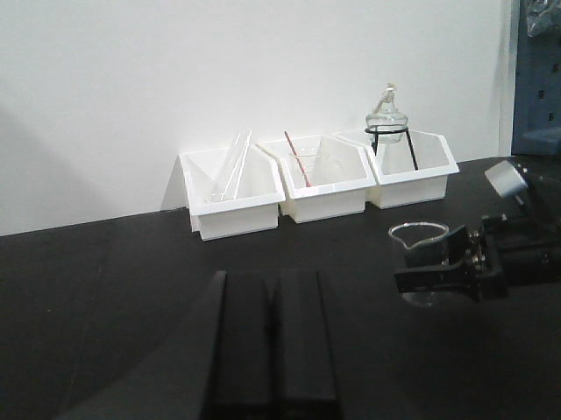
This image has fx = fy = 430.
What distance separates the point at (x=122, y=45) from the camera in cm? Spell it out. seventy-eight centimetres
What is the Euclidean distance between the point at (x=295, y=93) and the point at (x=243, y=132) in cm? Spell it out. fourteen centimetres
Determine the distance from the point at (x=438, y=319) to the point at (x=122, y=45). I need it in cm. Spell it out. sixty-eight centimetres
depth of the point at (x=295, y=93)
I need it in cm. Spell it out. eighty-nine centimetres
Tell me how far it is between the point at (x=32, y=198) and the point at (x=152, y=51). I need it in cm. Spell it out. thirty-five centimetres
The point at (x=243, y=132) is how far from the camera in cm? Spell it out. eighty-eight centimetres
